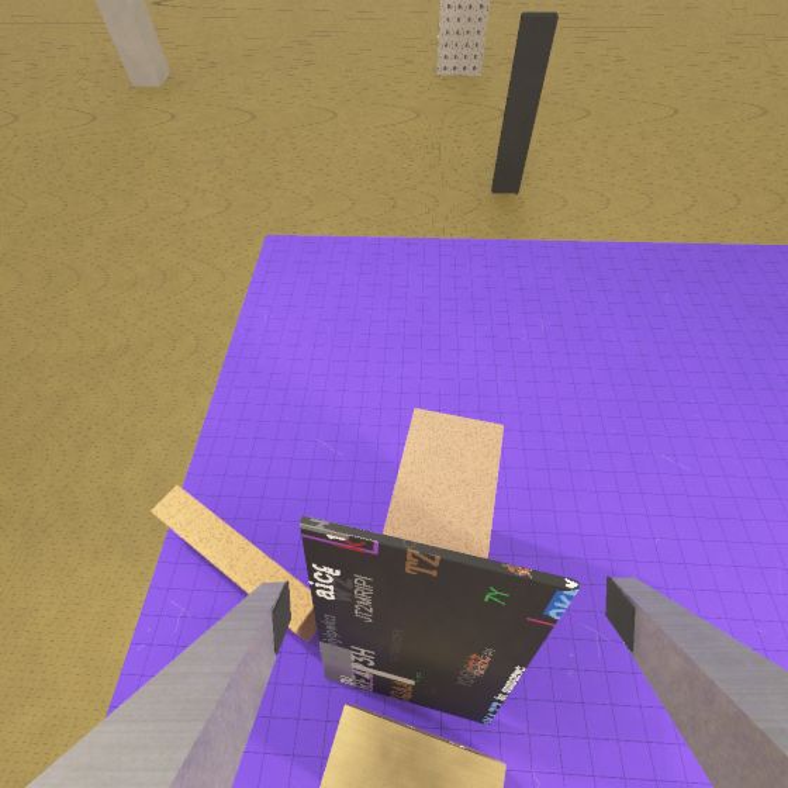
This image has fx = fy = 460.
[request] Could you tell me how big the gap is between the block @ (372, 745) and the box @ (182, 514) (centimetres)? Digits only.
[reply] 5.3
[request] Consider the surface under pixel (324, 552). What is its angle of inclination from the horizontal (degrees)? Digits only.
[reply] 75
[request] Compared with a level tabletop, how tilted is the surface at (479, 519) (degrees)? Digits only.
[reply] 0
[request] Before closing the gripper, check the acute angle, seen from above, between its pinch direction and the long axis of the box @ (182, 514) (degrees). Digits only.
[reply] 35
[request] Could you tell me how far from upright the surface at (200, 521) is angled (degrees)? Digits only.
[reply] 90
